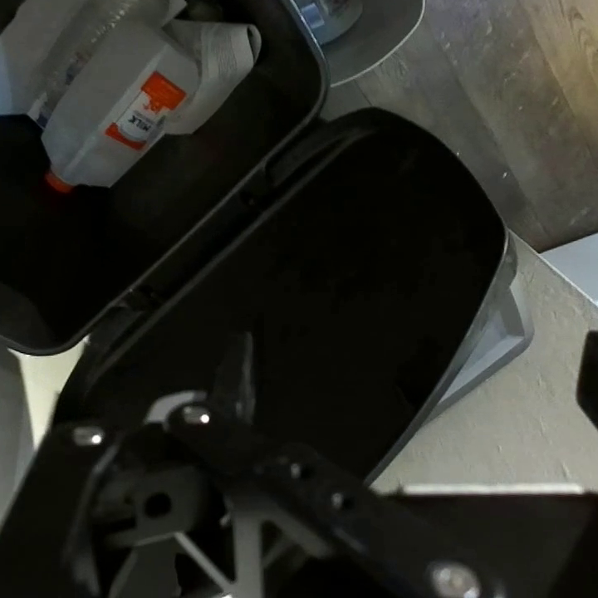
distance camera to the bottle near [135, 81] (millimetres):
750
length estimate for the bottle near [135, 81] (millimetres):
254
